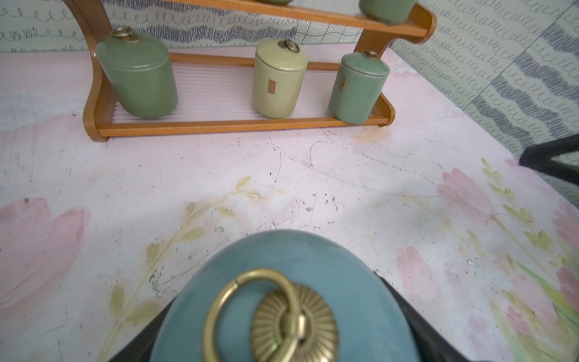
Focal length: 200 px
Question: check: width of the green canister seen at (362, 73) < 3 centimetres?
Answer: nope

